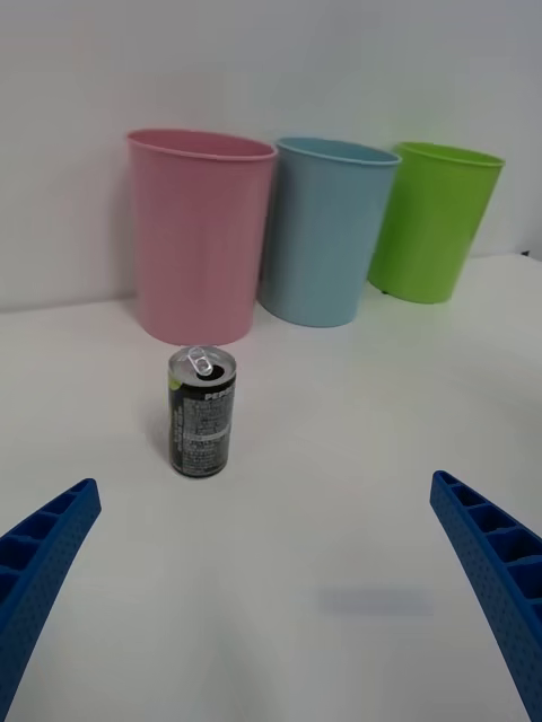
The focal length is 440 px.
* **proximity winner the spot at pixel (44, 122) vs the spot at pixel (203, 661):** the spot at pixel (203, 661)
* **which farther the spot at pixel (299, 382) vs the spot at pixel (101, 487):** the spot at pixel (299, 382)
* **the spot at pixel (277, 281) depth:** 61.9cm
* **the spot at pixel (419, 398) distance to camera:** 51.3cm
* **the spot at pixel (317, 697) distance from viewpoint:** 25.1cm
